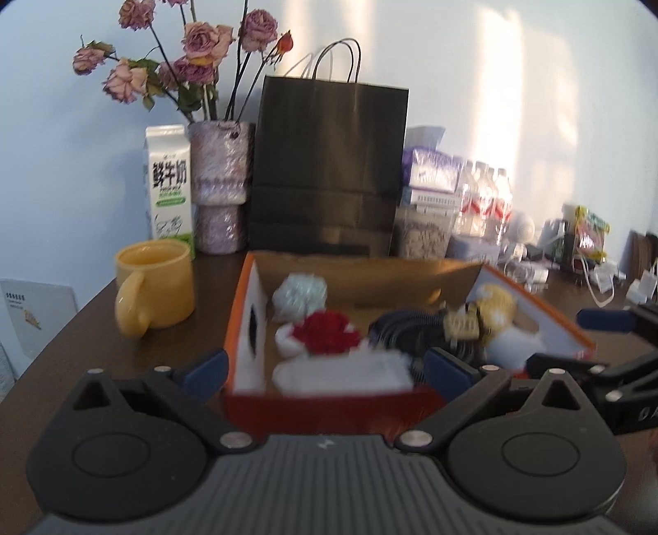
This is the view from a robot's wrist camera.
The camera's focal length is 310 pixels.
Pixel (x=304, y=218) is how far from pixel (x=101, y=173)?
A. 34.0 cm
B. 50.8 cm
B. 50.8 cm
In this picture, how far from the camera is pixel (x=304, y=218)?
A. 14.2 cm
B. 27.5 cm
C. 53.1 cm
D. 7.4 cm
C. 53.1 cm
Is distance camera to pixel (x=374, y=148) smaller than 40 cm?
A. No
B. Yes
A. No
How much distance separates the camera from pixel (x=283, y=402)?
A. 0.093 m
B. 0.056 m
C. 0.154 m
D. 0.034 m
C. 0.154 m
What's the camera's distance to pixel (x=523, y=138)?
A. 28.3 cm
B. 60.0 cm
B. 60.0 cm
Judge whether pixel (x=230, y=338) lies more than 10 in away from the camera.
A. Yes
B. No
B. No
